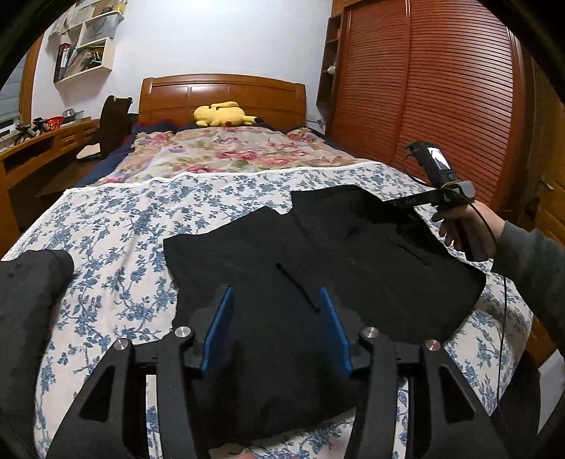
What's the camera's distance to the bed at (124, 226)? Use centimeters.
35.9

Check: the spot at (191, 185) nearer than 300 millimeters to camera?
no

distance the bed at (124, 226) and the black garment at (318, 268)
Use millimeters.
372

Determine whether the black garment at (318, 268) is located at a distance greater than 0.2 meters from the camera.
yes

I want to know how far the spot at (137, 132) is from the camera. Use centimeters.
118.9

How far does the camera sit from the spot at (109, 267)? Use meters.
0.266

